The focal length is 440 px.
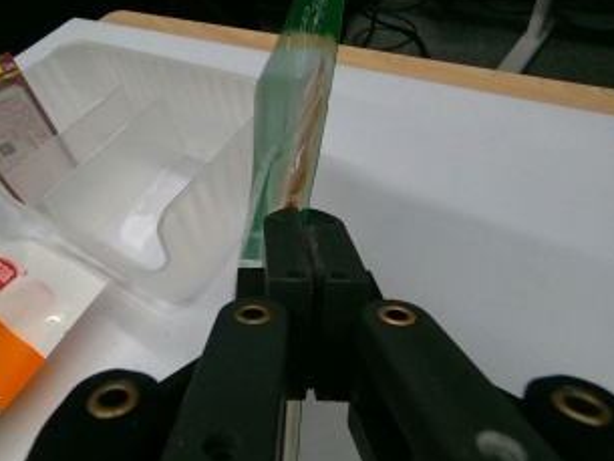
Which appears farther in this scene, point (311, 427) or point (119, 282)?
point (119, 282)

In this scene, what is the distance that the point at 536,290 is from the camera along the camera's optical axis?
27.4 cm

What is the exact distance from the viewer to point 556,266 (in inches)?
11.12

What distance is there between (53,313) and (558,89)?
1.416ft

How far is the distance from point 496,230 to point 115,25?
551 millimetres

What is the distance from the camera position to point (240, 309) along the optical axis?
7.2 centimetres

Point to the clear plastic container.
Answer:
[127,178]

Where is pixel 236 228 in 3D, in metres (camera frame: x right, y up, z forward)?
(-0.049, 0.001, 0.301)

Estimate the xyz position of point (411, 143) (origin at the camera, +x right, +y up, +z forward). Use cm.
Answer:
(8.3, 7.0, 36.4)

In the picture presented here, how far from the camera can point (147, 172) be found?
0.356 metres

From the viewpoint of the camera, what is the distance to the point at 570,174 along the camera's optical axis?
32.6 centimetres

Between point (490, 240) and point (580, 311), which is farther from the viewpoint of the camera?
point (490, 240)

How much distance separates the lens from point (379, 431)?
0.233ft

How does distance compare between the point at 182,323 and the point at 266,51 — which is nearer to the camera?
the point at 182,323

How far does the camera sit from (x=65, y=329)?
255 millimetres

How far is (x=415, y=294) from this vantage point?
28.0 cm

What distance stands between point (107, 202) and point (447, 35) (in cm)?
165.5

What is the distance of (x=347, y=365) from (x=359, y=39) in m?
1.823

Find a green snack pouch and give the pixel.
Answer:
(296, 117)
